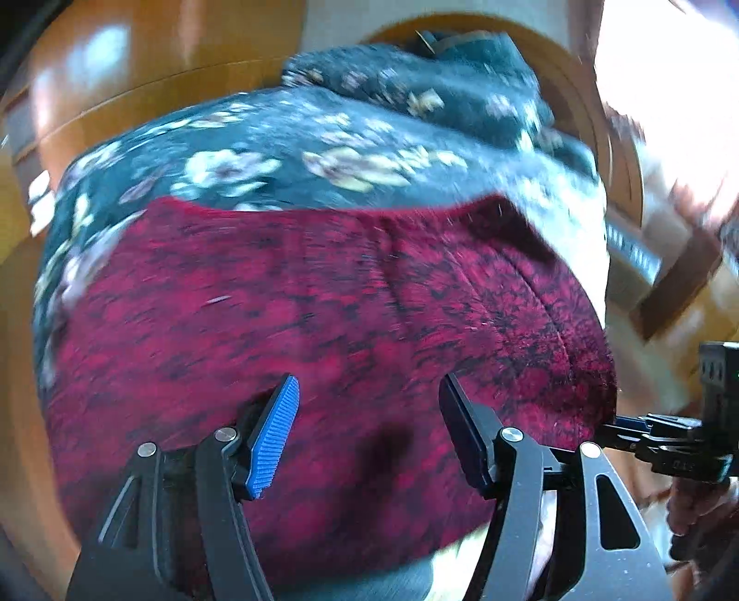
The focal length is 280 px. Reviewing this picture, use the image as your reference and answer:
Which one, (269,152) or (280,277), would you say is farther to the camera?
(269,152)

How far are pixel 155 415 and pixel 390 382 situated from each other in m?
0.116

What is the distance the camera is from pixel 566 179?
0.671 m

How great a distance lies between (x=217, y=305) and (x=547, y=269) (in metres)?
0.248

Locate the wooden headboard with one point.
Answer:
[614,153]

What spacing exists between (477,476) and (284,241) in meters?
0.173

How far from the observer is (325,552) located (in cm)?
8.0

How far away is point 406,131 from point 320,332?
29.26 inches

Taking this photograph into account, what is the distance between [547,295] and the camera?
0.195m

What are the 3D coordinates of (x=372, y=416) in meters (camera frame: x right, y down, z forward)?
(0.001, 0.049, 0.123)

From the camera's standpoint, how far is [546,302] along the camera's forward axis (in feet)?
0.626

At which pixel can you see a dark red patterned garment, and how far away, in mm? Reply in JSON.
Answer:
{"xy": [324, 314], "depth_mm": 153}

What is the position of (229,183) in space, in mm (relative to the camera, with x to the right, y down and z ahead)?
(-211, -189, 363)

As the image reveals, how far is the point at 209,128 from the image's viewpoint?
0.548 m

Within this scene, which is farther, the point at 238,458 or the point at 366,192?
the point at 366,192

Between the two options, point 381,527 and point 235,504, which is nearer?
point 235,504

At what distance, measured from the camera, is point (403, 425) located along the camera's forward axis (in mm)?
122

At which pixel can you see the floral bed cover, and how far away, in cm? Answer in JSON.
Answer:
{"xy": [324, 139], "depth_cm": 53.0}

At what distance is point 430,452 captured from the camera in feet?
0.378

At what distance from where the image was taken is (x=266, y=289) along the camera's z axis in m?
0.155
